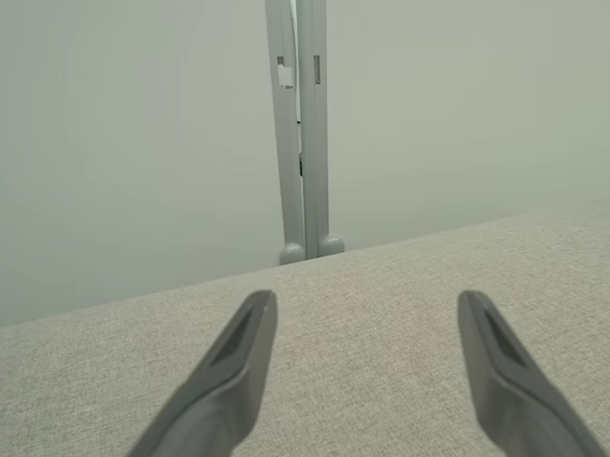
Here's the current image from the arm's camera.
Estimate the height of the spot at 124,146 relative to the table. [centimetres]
4.8
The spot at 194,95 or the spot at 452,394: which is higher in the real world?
spot at 194,95
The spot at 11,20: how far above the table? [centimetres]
18.5
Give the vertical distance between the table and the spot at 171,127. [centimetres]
6.4
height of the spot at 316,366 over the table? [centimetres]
0.0
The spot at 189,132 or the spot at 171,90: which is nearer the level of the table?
spot at 189,132
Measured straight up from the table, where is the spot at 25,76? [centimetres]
13.1
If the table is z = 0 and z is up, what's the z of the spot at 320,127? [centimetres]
4.7
